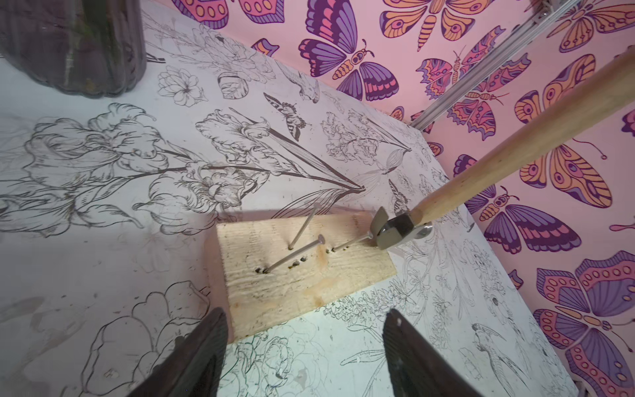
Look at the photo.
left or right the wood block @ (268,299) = Left.
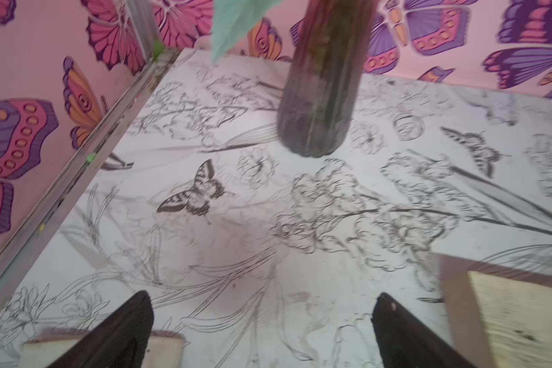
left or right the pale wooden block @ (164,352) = Left.
